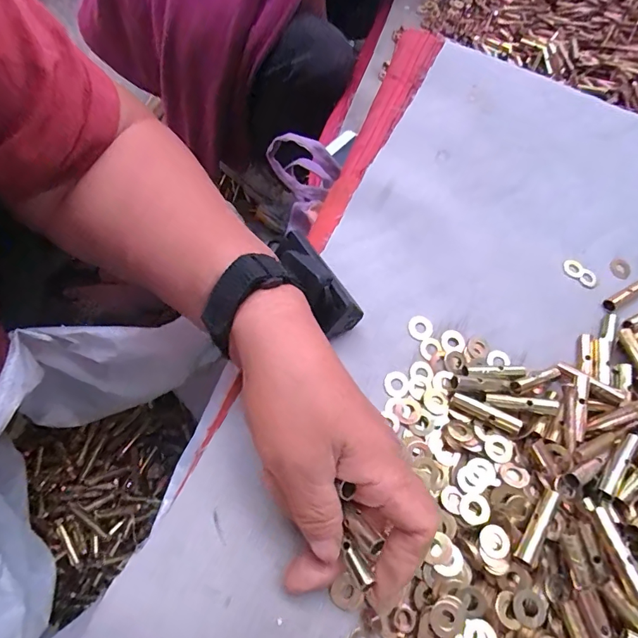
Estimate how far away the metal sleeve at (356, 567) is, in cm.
21.3
